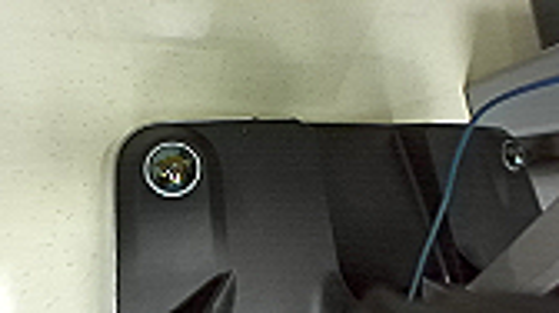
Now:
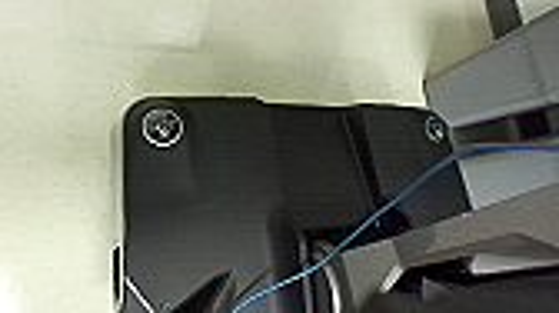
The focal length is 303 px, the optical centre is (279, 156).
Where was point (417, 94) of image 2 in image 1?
[457, 100]
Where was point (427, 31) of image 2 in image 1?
[468, 27]
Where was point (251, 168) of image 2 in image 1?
[293, 220]
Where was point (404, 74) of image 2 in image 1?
[443, 77]
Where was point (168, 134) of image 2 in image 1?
[179, 181]
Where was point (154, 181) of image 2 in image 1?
[160, 247]
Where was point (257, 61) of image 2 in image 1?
[280, 61]
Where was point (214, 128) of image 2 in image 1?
[243, 164]
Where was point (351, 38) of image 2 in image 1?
[385, 34]
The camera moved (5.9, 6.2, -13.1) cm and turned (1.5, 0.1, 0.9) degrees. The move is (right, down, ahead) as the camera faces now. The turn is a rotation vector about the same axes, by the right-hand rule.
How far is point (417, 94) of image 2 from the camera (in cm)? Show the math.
Same point in image 1: (457, 100)
Lens distortion: small
Corrected for the turn = (457, 100) rotated by (-1.5, -0.1, -0.9) degrees = (455, 105)
Disparity in x = 455 - 417 = 38 px
Pixels from centre = 455 - 279 = 176 px
Depth = (focal length · move right - pixels from centre · move ahead) / disparity = (303 · 5.9 - 176 · (-13.1)) / 38 = (1787.7 - (-2305.6)) / 38 = 4093.3 / 38 = 107.7 cm
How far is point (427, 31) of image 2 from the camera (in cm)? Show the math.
Same point in image 1: (468, 27)
Lens distortion: small
Corrected for the turn = (468, 27) rotated by (-1.5, -0.1, -0.9) degrees = (463, 34)
Disparity in x = 463 - 427 = 36 px
Pixels from centre = 463 - 279 = 184 px
Depth = (focal length · move right - pixels from centre · move ahead) / disparity = (303 · 5.9 - 184 · (-13.1)) / 36 = (1787.7 - (-2410.4)) / 36 = 4198.1 / 36 = 116.6 cm
